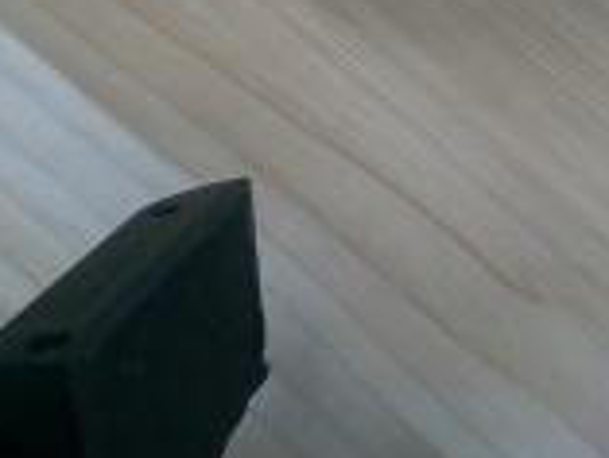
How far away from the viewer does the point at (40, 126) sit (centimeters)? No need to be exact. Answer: ~14 centimeters
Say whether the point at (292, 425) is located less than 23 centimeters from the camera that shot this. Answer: yep
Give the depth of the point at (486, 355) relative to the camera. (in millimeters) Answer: ~140 millimeters
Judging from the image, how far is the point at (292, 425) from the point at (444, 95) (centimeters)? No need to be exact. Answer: ~7 centimeters
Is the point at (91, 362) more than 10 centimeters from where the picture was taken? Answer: nope
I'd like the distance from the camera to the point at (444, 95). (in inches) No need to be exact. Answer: ~6 inches
